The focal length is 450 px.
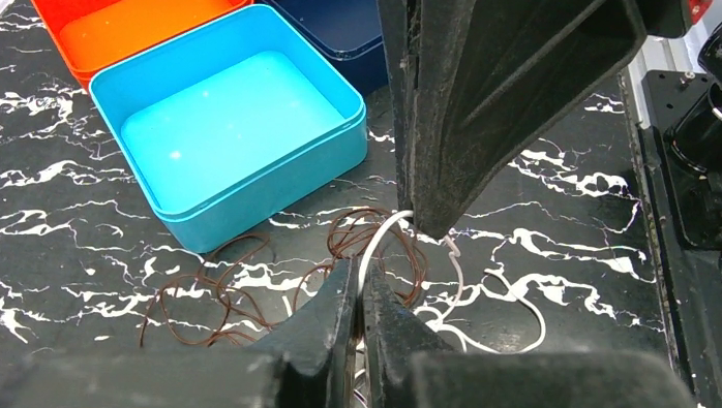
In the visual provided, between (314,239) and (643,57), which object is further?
(643,57)

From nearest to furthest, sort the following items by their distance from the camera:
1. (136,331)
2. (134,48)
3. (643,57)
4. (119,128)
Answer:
(136,331) < (119,128) < (643,57) < (134,48)

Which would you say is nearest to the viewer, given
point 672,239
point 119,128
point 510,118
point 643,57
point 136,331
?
point 510,118

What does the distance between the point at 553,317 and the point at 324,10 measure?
409 mm

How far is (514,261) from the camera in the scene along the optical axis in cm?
35.0

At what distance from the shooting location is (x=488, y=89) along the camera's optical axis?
0.12m

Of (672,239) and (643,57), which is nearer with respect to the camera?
(672,239)

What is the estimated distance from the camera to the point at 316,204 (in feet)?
1.26

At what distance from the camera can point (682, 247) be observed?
0.35 m

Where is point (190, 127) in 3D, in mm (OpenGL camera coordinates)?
(-163, 73, -433)

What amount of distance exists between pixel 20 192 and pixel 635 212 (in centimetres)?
53.8

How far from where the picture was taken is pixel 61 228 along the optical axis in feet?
1.25

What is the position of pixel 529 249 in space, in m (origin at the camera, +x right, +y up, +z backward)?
(0.135, -0.037, -0.355)

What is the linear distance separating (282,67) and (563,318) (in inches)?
13.99

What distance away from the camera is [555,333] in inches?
12.55

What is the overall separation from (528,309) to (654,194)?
160 millimetres

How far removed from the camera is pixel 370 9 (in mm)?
521

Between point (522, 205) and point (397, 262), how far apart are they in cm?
12.0

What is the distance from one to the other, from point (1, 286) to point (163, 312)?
0.14 m

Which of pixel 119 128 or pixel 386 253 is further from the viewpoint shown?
pixel 119 128

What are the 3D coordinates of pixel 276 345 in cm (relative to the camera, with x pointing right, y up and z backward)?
(-1.5, -2.5, -7.8)

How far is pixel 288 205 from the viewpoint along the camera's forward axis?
382 mm

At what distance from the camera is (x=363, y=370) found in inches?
12.17
